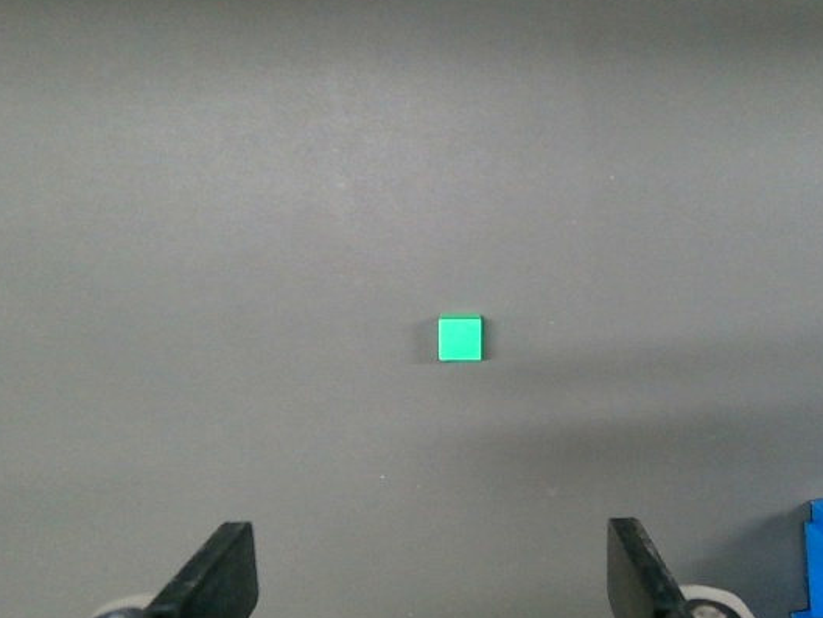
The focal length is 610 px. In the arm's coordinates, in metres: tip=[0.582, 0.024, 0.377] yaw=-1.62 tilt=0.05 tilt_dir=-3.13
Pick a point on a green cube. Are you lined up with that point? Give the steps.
Green cube: pixel (461, 329)
Going straight down, the gripper lands at: (458, 349)
Error right in the image ≈ 0.002 m
Error up in the image ≈ 0.017 m
Image right, in the arm's axes = (cos(yaw), sin(yaw)) = (cos(-1.62), sin(-1.62)) = (-0.049, -0.999)
Image up, in the arm's axes = (-sin(yaw), cos(yaw)) = (0.999, -0.049)
Move = error right × image right + error up × image up = 0.002 × (-0.049, -0.999) + 0.017 × (0.999, -0.049) = (0.017, -0.003) m
Target = tip + move = (0.582, 0.024) + (0.017, -0.003) = (0.599, 0.021) m
Distance to move = √(0.017² + (-0.003)²) = 0.017 m
Lined up (within 0.02 m)? 0.017 < 0.02, so yes
